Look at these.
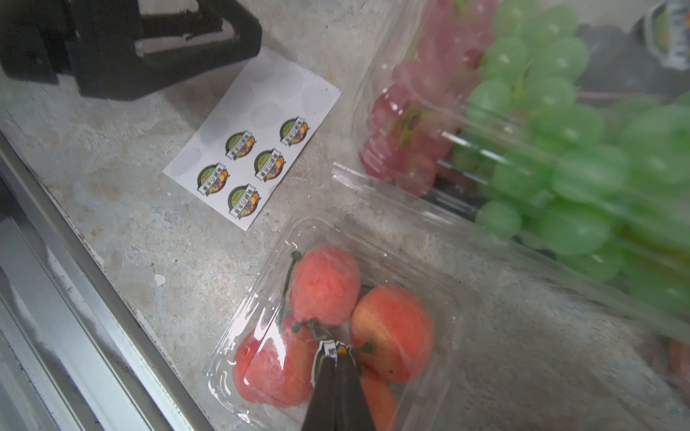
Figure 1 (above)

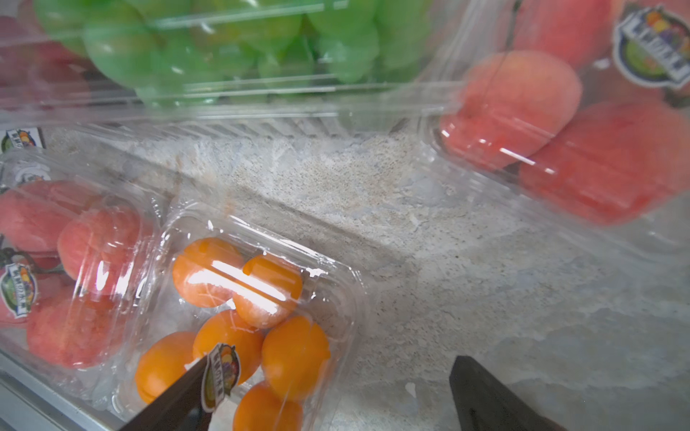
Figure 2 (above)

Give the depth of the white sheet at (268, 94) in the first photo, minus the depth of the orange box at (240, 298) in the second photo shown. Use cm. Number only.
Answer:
6.7
